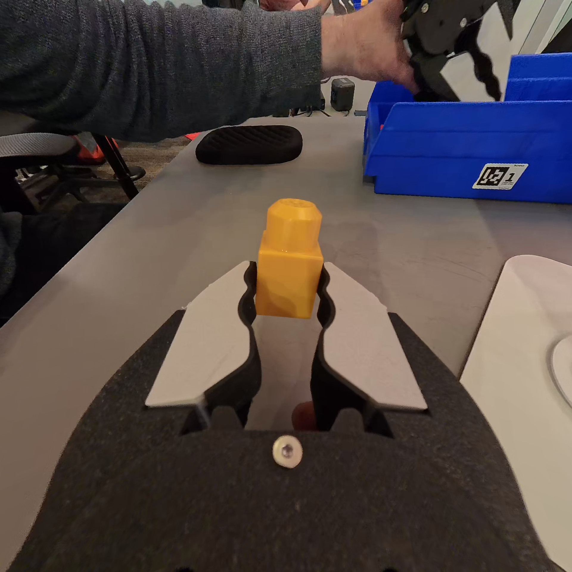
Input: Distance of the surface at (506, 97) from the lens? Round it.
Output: About 0.36 m
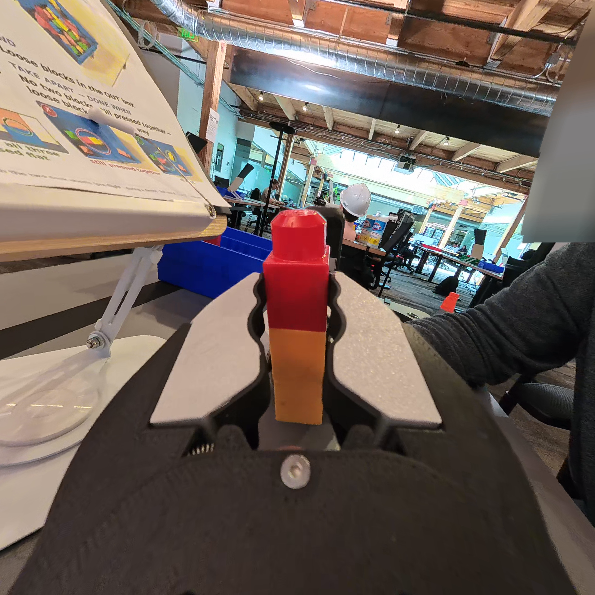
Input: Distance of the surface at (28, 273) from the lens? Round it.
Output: About 0.38 m
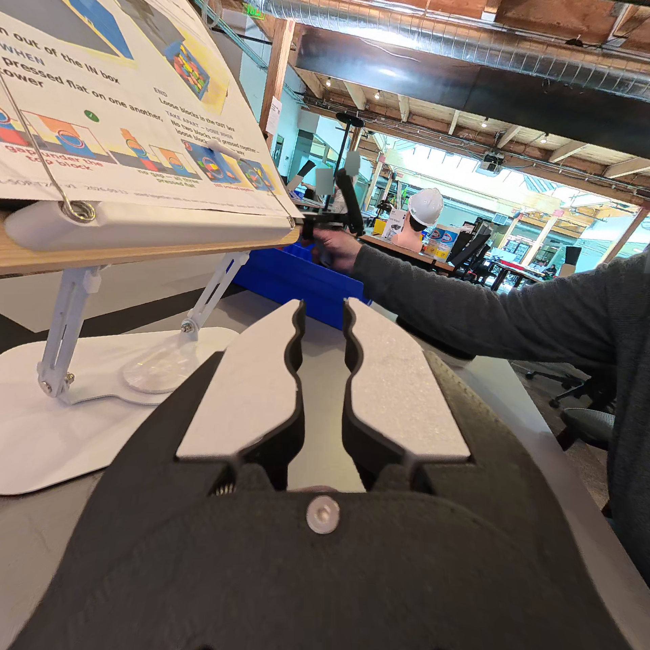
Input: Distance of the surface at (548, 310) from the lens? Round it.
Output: About 0.42 m
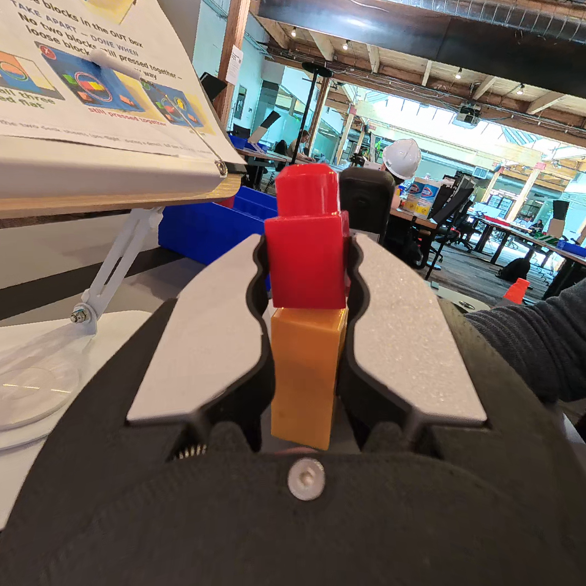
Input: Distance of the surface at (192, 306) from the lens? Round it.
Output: About 0.09 m
